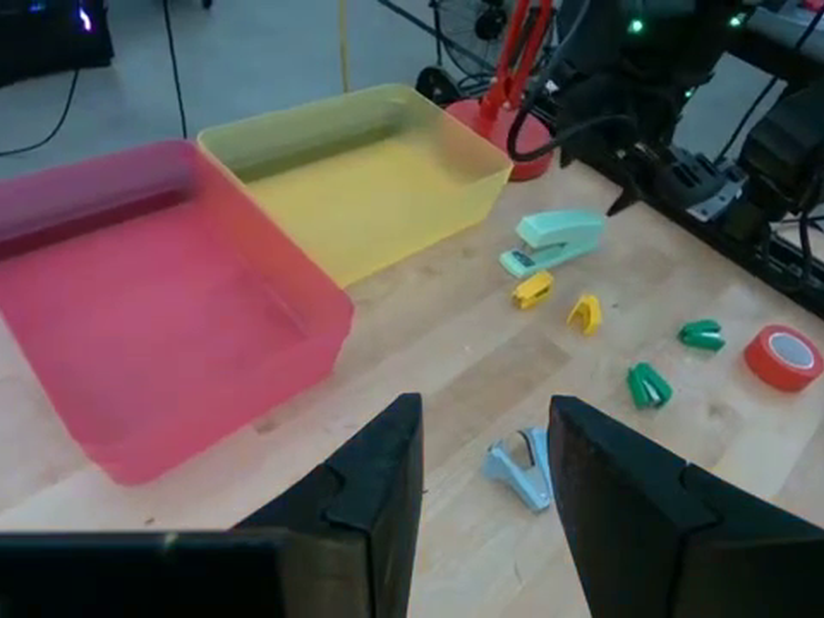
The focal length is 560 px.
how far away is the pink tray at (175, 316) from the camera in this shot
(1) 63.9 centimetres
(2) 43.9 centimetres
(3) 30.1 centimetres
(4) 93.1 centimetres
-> 2
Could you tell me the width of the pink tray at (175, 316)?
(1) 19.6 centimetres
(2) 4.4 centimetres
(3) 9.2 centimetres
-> 1
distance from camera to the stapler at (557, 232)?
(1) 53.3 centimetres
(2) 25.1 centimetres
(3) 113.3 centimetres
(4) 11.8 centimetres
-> 1
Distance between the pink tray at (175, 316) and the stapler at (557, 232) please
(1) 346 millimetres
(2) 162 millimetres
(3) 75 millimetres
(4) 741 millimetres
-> 1
